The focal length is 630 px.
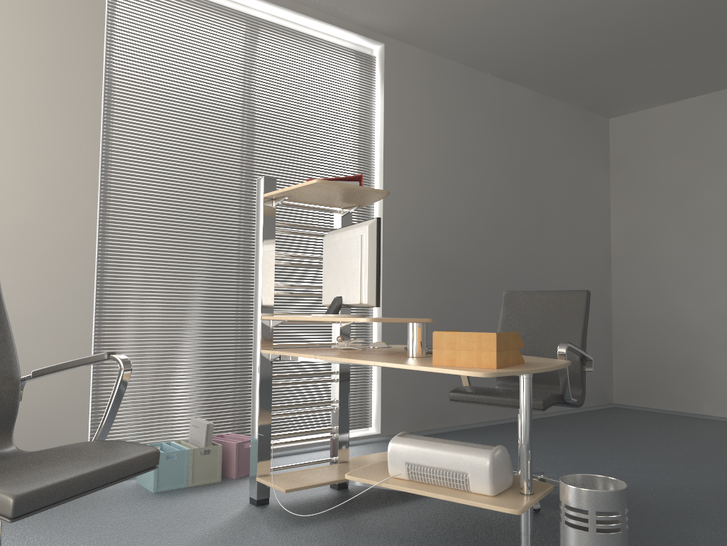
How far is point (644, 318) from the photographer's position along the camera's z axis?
245 inches

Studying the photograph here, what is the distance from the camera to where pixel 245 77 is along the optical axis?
4.05 meters

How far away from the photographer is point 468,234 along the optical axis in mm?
5203

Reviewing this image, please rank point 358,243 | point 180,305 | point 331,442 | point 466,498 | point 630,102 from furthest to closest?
point 630,102
point 180,305
point 331,442
point 358,243
point 466,498

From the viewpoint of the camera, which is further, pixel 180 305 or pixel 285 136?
pixel 285 136

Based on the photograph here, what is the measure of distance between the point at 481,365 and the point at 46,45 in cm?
279

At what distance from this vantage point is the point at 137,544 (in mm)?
2446

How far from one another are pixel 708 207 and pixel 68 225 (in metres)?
5.36

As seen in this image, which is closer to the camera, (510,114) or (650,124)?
(510,114)

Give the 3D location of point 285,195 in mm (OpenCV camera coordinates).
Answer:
(-372, -365, 2982)

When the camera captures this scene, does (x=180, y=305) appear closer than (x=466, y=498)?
No

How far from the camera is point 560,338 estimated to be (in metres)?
3.28

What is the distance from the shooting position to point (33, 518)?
2741mm

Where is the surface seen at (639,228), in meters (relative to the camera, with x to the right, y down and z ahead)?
(2.77, -0.45, 6.32)

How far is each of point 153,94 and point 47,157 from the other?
743mm

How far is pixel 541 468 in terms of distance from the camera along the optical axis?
3749mm

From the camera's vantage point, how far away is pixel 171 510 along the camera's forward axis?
9.45ft

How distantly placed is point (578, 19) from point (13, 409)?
13.9 feet

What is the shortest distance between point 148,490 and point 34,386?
30.5 inches

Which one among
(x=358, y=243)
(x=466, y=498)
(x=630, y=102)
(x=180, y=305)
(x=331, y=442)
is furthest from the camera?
(x=630, y=102)

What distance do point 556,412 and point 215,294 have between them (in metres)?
3.51

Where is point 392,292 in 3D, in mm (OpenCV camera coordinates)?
(213, 144, 4657)

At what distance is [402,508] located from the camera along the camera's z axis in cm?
294
